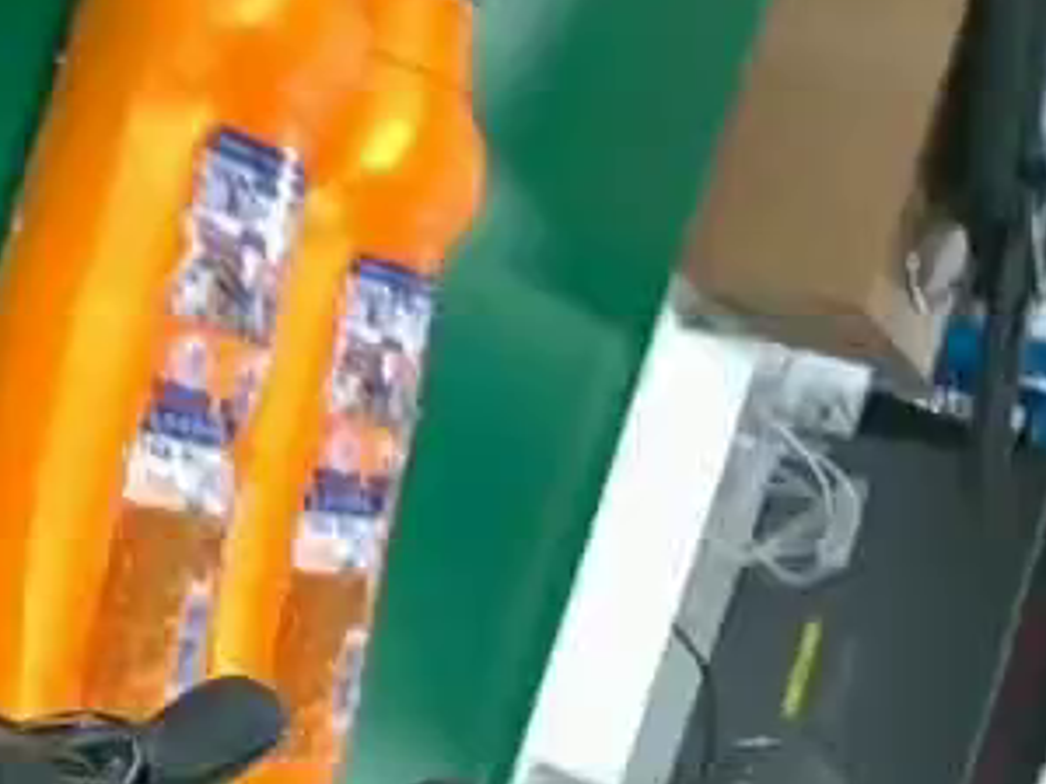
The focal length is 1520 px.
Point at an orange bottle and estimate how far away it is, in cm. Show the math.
Pixel: (54, 586)
Opposite edges: (19, 215), (279, 298)
Size in pixels = sqrt((279 - 19)^2 + (298 - 215)^2) = 273 px
Physical size: about 6.9 cm
Distance from the camera = focal length * physical size / size in pixels = 1520 * 6.9 / 273 = 38.4 cm
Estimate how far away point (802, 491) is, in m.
1.032
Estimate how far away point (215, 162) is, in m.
0.380
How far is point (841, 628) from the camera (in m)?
1.029
